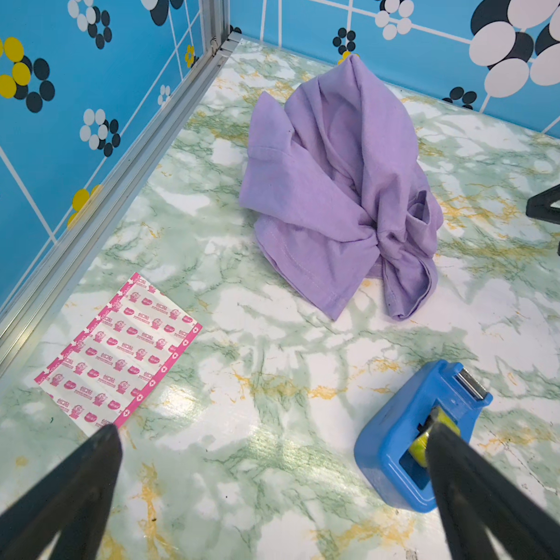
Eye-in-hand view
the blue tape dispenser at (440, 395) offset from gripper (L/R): right: 14.9 cm
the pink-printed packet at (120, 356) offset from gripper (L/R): left: 13.3 cm
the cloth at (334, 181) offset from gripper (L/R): right: 7.2 cm
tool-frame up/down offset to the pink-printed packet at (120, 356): down: 11.2 cm
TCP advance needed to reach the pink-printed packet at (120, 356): 15.9 cm
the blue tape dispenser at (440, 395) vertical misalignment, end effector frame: down: 12.8 cm
